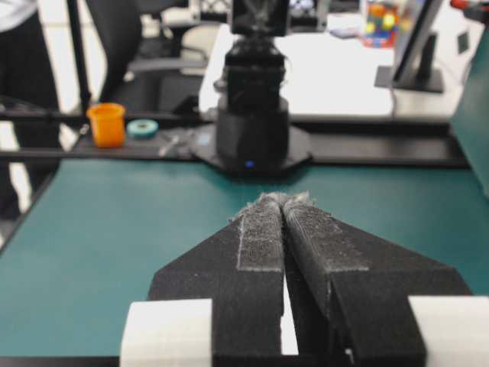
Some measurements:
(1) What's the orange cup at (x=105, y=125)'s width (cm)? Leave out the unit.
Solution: 5.5
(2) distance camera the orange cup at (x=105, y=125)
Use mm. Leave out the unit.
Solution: 809
